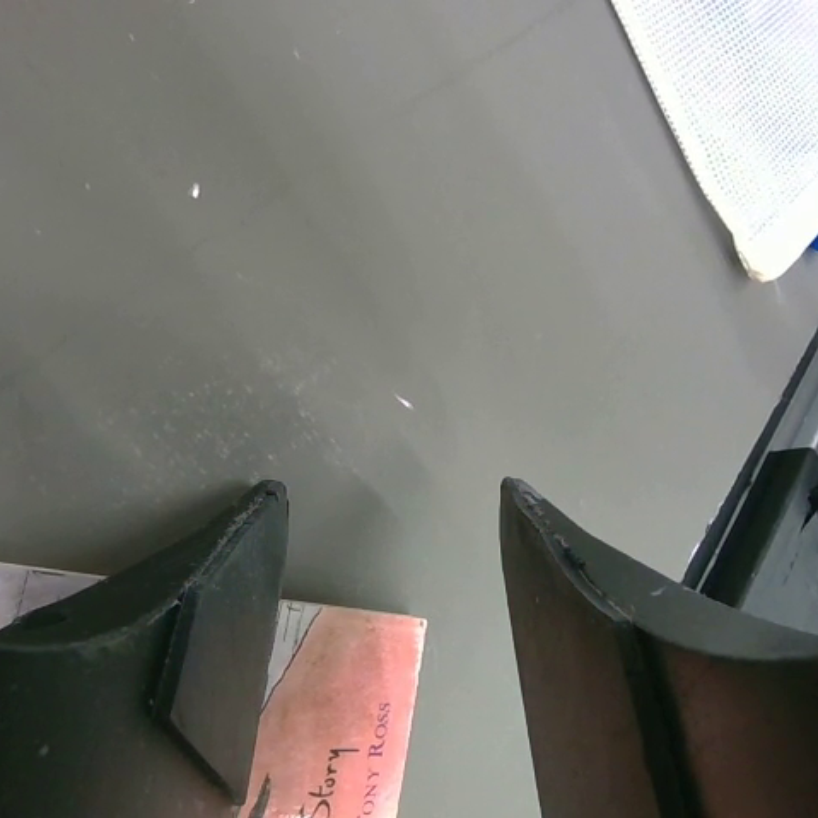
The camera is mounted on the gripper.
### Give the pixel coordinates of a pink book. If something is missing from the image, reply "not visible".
column 342, row 701

